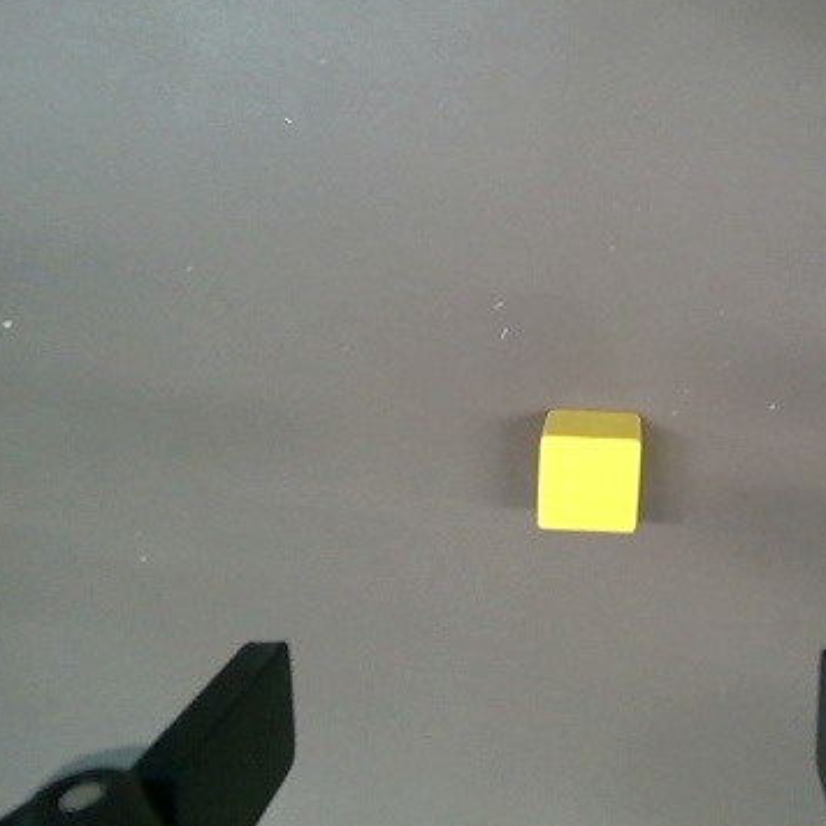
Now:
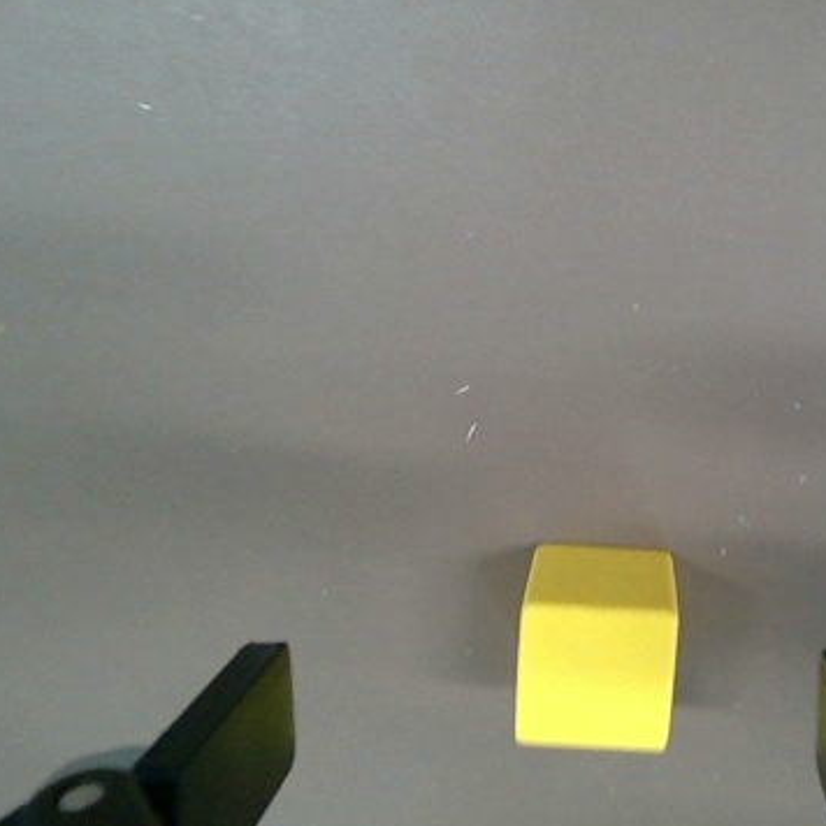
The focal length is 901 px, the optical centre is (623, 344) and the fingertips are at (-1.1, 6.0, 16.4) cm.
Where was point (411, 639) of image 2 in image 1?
[465, 477]
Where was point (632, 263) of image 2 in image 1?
[609, 219]
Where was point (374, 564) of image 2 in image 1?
[439, 426]
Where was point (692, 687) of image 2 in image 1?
[653, 505]
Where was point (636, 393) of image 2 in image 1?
[614, 305]
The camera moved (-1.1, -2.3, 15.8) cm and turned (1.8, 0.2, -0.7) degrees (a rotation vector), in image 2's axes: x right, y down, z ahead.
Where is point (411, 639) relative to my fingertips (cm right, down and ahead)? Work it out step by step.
In image 1: (465, 477)
Lens distortion: small
Corrected for the turn = (465, 477) rotated by (-1.8, -0.2, 0.7) degrees = (459, 504)
Shift in y = 504 − 639 = -135 px
Pixels from centre = 504 − 344 = 160 px
Depth = (focal length × move down − pixels from centre × move ahead) / shift = (901 × (-2.3) − 160 × 15.8) / (-135) = (-2072.3 − 2528) / (-135) = -4600.3 / (-135) = 34.1 cm
Right of the camera = (x − centre x) × depth / focal length = (411 − 623) × 34.1 / 901 = -8.0 cm
Down from the camera = (y − centre y) × depth / focal length = (639 − 344) × 34.1 / 901 = 11.2 cm
Offset = (right, down, depth) − fingertips = (-8.0, 11.2, 34.1) − (-1.1, 6.0, 16.4) = (-6.9, 5.2, 17.7) cm
Between the fingers? no
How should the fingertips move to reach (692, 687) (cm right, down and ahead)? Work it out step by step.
In image 1: (653, 505)
Lens distortion: small
Corrected for the turn = (653, 505) rotated by (-1.8, -0.2, 0.7) degrees = (648, 535)
Shift in y = 535 − 687 = -152 px
Pixels from centre = 535 − 344 = 191 px
Depth = (focal length × move down − pixels from centre × move ahead) / shift = (901 × (-2.3) − 191 × 15.8) / (-152) = (-2072.3 − 3017.8) / (-152) = -5090.1 / (-152) = 33.5 cm
Right of the camera = (x − centre x) × depth / focal length = (692 − 623) × 33.5 / 901 = 2.6 cm
Down from the camera = (y − centre y) × depth / focal length = (687 − 344) × 33.5 / 901 = 12.8 cm
Offset = (right, down, depth) − fingertips = (2.6, 12.8, 33.5) − (-1.1, 6.0, 16.4) = (3.7, 6.8, 17.1) cm
Between the fingers? no
